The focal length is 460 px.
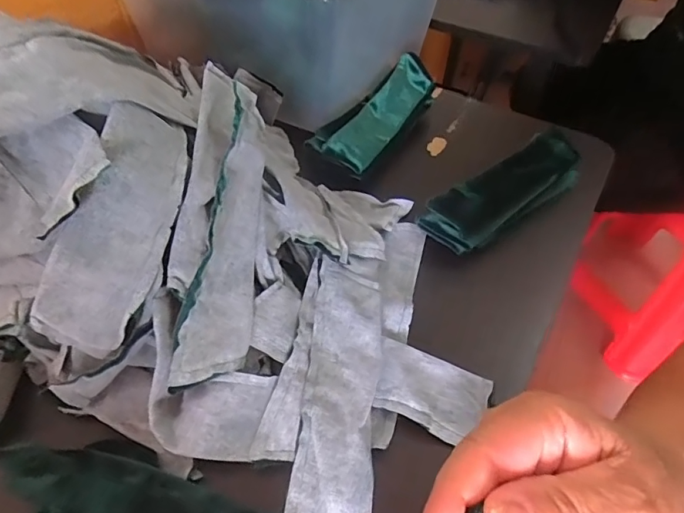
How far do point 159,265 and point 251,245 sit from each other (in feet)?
0.24

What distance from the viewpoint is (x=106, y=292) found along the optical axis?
0.850 ft

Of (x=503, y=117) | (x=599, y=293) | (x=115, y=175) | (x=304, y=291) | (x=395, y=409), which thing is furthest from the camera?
(x=599, y=293)

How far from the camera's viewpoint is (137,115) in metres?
0.27

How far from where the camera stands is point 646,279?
139.1cm

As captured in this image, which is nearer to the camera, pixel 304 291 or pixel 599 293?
pixel 304 291

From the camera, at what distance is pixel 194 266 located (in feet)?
0.96

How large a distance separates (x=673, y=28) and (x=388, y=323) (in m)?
0.84

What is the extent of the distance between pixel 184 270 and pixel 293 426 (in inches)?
4.67

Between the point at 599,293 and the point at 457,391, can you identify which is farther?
the point at 599,293

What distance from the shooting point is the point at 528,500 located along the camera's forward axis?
148 millimetres

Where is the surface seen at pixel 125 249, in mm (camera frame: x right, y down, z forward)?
(-121, -4, 261)

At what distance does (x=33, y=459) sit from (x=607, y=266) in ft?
4.89

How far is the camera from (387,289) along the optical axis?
0.37 metres

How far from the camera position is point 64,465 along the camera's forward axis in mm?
270

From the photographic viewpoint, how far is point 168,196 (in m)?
0.28

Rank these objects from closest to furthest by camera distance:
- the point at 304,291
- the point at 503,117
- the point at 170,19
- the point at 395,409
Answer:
the point at 395,409
the point at 304,291
the point at 170,19
the point at 503,117

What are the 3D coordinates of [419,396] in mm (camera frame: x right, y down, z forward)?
(53, 95, 315)

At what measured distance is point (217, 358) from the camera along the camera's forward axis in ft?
0.96

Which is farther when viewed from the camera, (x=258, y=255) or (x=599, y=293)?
(x=599, y=293)

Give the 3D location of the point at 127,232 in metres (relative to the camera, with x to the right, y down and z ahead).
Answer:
(-0.120, -0.013, 0.260)

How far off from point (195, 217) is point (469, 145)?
44.1cm

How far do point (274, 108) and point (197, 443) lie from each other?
322 millimetres
